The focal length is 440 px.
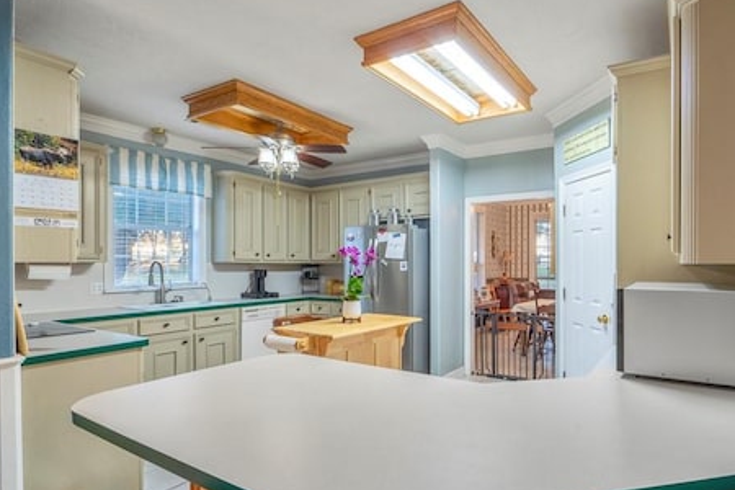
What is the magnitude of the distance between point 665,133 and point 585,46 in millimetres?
1089

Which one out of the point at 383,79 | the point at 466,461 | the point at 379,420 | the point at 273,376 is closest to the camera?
the point at 466,461

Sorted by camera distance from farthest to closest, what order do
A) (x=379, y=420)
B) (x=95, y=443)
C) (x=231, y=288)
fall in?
1. (x=231, y=288)
2. (x=95, y=443)
3. (x=379, y=420)

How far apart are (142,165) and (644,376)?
14.6 ft

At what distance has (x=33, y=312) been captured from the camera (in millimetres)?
3780

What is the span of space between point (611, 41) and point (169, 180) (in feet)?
13.2

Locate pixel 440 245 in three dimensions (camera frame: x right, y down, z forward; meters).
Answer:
(0.78, 0.02, 4.58)

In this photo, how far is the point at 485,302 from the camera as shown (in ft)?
20.9

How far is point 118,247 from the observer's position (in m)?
4.44

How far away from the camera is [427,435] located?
991mm

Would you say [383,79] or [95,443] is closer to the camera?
[95,443]

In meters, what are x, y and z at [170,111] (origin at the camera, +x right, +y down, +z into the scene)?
(-1.58, -1.08, 4.00)

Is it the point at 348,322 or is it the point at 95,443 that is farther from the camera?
the point at 348,322

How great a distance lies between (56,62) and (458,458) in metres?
2.87

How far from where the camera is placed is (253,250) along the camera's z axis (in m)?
5.20

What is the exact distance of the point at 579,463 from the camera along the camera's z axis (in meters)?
0.81

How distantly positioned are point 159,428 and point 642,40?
2915 millimetres

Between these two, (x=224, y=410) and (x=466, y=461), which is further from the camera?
(x=224, y=410)

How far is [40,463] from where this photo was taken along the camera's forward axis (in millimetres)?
2253

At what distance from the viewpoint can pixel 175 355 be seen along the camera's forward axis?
406 cm

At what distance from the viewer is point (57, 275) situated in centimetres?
361

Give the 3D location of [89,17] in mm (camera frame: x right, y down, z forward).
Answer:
(-1380, -1141, 2550)

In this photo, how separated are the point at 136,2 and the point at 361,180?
3.38 metres
